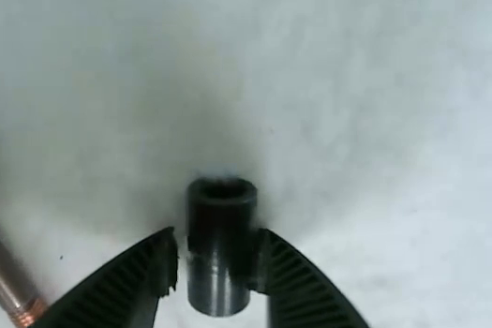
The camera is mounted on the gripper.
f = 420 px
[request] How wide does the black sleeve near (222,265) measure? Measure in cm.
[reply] 1.6 centimetres
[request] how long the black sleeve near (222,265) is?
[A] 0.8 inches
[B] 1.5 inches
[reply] [B] 1.5 inches
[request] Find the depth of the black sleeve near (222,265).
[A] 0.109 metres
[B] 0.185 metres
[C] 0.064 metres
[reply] [A] 0.109 metres
